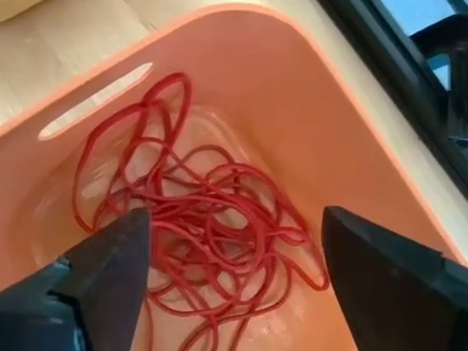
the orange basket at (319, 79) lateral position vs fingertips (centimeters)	3.5 right
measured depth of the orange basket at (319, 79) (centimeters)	14.7
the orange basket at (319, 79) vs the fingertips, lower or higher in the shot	higher
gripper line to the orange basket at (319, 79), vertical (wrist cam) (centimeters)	3.3 up
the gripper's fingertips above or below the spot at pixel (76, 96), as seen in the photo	below
